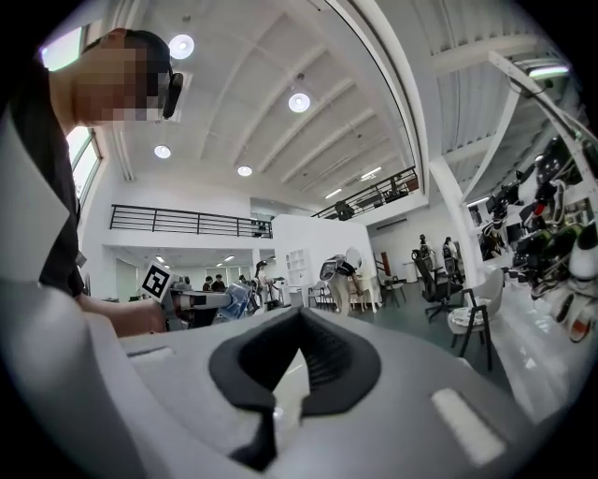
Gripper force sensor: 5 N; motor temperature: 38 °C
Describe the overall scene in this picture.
This is a wide fisheye view of a large, white, high-ceilinged indoor space with round ceiling lights, an upper level behind dark railings, and chairs and other equipment around the floor. A black gripper is in the foreground, and a person in dark clothing with a blurred-out face is on the left. More people can be seen in the background.

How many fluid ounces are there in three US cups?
There are 24 US fluid ounces in three US cups.

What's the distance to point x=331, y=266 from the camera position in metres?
2.72 meters.

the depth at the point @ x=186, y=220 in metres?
4.40 meters.

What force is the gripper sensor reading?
The gripper force sensor reads 5 N.

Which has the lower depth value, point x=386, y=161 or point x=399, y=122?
Point x=399, y=122.

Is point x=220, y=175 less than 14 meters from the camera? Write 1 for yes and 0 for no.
1

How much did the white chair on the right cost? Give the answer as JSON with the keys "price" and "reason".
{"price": null, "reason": "The photo doesn't show what the chair cost, so I can't tell."}

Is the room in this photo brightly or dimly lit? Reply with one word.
Brightly

